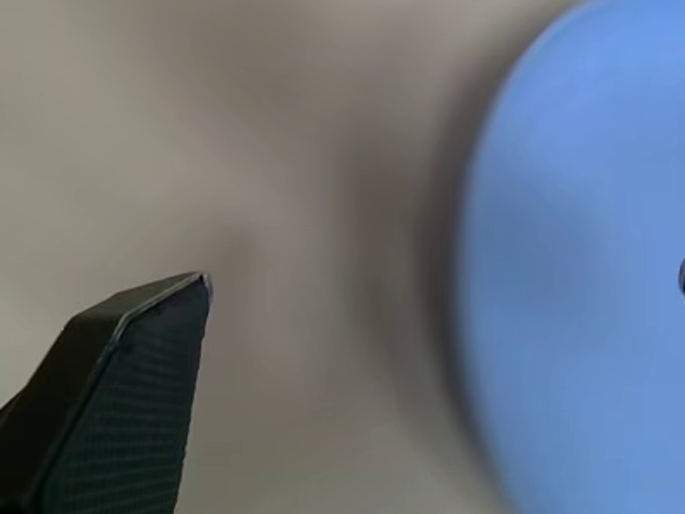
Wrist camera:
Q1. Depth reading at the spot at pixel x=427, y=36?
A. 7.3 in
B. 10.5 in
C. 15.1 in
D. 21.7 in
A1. A. 7.3 in

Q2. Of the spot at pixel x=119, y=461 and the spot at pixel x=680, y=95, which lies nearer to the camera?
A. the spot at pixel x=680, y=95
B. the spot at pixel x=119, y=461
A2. B. the spot at pixel x=119, y=461

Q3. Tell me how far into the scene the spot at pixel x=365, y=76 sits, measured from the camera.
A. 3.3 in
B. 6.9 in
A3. B. 6.9 in

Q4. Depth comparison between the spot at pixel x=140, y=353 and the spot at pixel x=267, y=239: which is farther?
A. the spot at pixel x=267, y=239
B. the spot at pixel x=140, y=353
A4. A. the spot at pixel x=267, y=239

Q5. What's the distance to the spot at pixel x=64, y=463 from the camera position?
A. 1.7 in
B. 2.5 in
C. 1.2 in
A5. B. 2.5 in

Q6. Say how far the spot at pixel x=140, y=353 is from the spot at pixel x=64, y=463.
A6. 0.7 in

